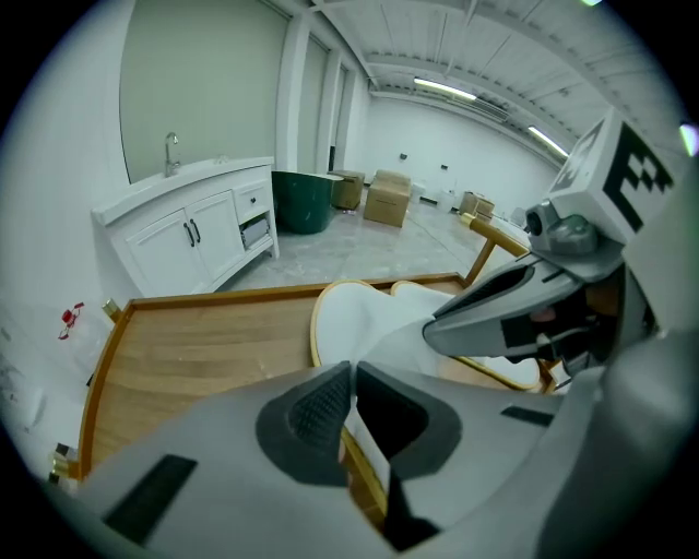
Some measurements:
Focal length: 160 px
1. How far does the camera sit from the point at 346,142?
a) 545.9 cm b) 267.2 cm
b
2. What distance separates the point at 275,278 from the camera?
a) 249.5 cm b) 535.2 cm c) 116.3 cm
c
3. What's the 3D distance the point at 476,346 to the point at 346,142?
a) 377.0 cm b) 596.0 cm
a
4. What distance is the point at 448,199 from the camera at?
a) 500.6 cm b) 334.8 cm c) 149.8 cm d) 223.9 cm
b
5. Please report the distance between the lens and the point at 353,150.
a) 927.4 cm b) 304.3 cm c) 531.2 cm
b
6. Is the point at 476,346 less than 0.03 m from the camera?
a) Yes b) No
b
